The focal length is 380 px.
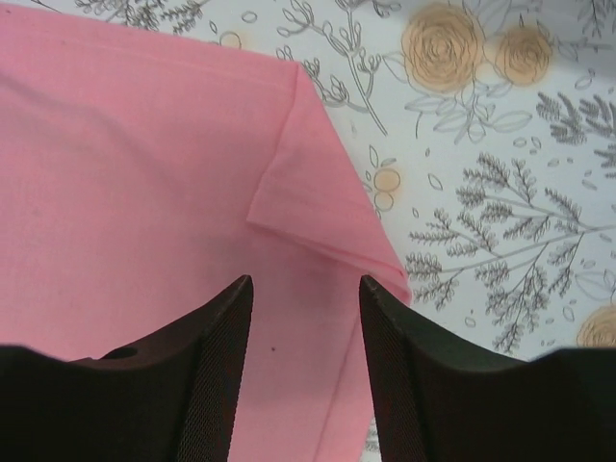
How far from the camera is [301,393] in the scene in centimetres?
19.4

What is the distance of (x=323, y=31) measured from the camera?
0.168m

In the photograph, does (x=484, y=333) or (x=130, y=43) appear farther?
(x=484, y=333)

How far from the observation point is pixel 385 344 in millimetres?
96

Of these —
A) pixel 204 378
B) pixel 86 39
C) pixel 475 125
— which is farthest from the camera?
pixel 475 125

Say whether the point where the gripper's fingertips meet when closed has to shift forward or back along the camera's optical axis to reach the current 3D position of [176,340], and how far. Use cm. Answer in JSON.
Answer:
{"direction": "back", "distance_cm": 6.5}

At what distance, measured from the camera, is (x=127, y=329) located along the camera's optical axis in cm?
18.0

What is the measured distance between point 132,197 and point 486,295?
0.595 ft

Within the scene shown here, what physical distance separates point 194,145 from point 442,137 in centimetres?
11.6

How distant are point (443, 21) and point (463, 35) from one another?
0.012m

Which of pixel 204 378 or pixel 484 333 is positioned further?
pixel 484 333

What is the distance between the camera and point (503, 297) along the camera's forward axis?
198 mm

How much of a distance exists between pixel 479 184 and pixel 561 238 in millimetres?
55

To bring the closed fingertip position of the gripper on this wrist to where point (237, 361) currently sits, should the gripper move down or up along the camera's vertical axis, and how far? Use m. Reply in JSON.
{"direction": "down", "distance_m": 0.019}

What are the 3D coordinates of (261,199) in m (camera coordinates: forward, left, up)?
(0.177, 0.022, 0.017)

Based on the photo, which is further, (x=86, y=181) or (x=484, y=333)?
(x=484, y=333)

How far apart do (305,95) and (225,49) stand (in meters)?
0.040

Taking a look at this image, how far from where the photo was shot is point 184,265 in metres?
0.178

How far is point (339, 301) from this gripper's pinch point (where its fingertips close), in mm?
45

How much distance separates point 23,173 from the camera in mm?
164

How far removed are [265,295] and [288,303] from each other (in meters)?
0.012

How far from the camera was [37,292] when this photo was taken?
0.567 ft

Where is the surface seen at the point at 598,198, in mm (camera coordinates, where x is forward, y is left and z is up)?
(194, -151, 19)

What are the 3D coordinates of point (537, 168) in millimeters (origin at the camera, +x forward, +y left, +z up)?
(188, -115, 33)

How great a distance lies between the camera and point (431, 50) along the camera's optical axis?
6.84 inches

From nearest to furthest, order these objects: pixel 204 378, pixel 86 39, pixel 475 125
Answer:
pixel 204 378 < pixel 86 39 < pixel 475 125

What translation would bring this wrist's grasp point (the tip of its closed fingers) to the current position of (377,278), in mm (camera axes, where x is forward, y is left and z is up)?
(40, -36, -2)
